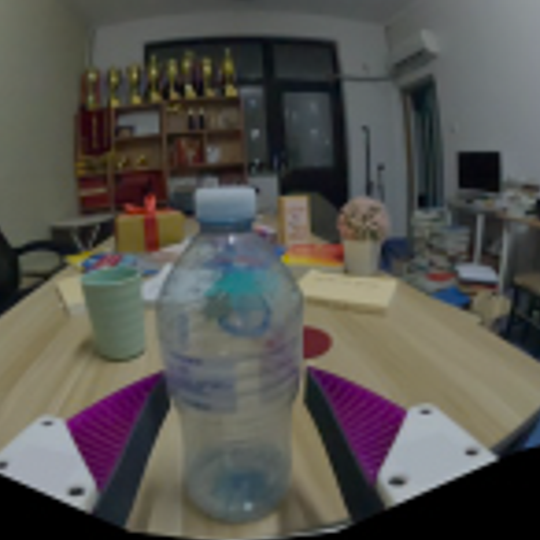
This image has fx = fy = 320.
Q: Camera distance of pixel 405,334 in centimetres?
A: Approx. 43.4 centimetres
Q: If I'm looking through this camera, how far away is the tabletop at 412,338 in centimetres?
A: Approx. 42.2 centimetres
Q: Check which of pixel 282,478 and the shelf at 171,127 is farther from the camera.
A: The shelf at 171,127
Q: Check which of pixel 290,5 and pixel 227,456 is farther from the camera.
A: Pixel 290,5
Q: Find the green cup and give the pixel.
A: 116,312
